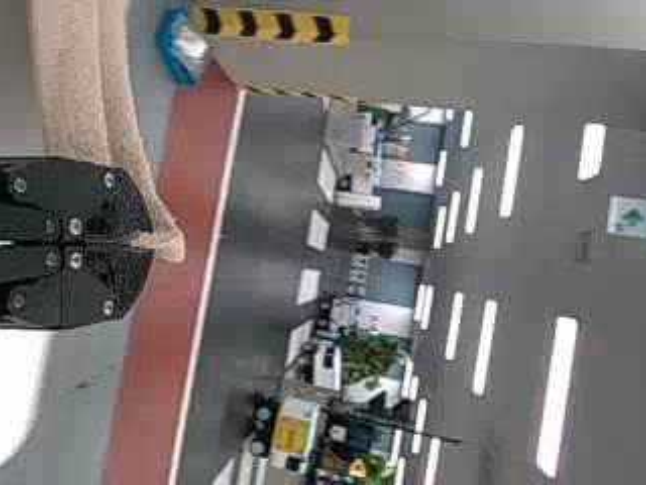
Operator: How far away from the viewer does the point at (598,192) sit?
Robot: around 11.6 ft
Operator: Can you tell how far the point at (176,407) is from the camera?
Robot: around 9.1 ft
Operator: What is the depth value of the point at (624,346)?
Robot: around 9.3 ft
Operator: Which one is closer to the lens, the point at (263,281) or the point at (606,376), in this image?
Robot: the point at (606,376)
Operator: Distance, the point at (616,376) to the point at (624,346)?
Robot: around 0.7 ft
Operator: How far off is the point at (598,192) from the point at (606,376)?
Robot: around 4.7 ft
